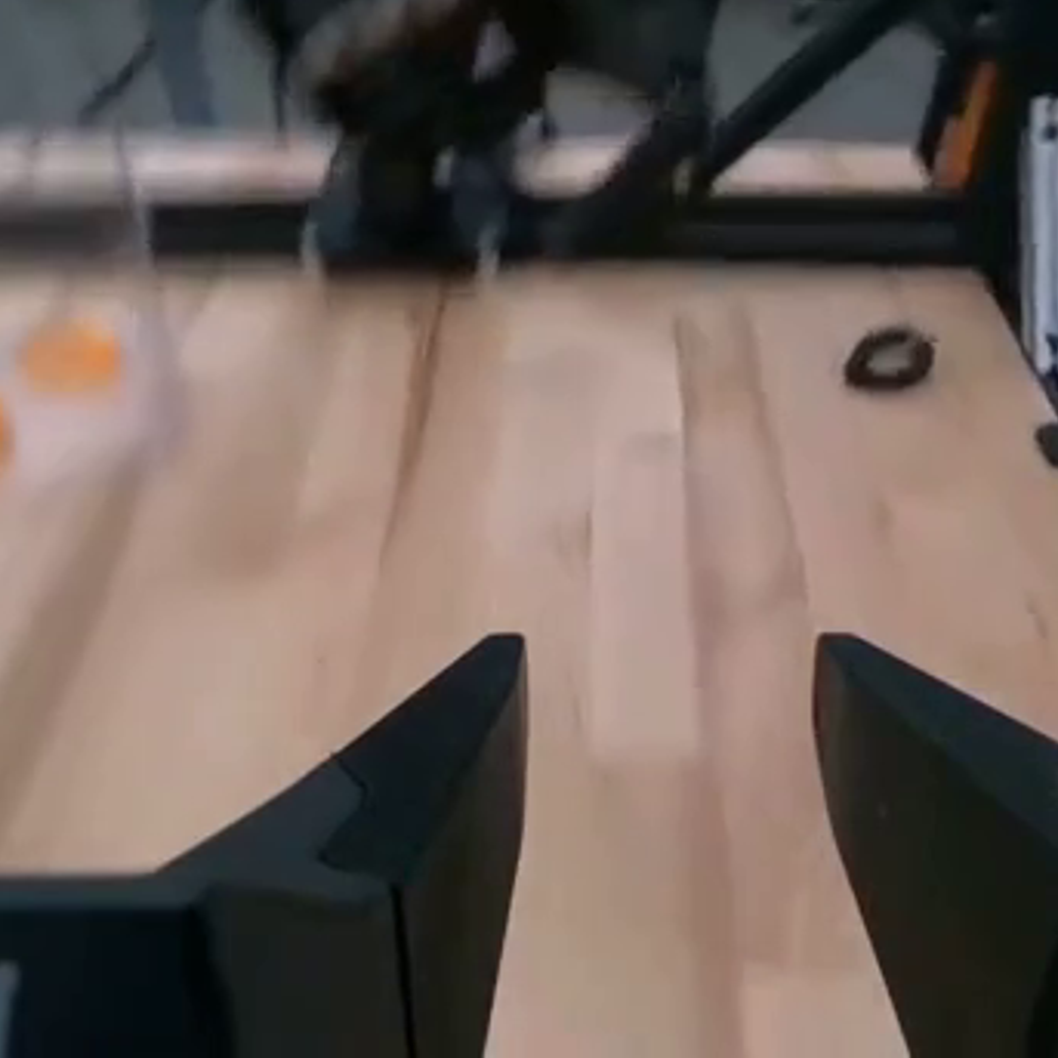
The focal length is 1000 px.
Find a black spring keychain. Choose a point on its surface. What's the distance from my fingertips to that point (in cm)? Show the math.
Where the fingertips would meet: pixel (677, 687), depth ≈ 11.0 cm
Black spring keychain: pixel (889, 365), depth ≈ 54.6 cm
Ahead = object depth - fingertip depth = 54.6 - 11.0 = 43.6 cm
Right of the fingertips ≈ 15.7 cm
Down from the fingertips ≈ -10.0 cm
Straight-line distance = √(ahead² + right² + down²) = √(43.6² + 15.7² + (-10.0)²) = 47.4 cm
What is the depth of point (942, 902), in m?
0.075
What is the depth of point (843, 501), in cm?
47.0
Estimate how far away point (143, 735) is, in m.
0.372
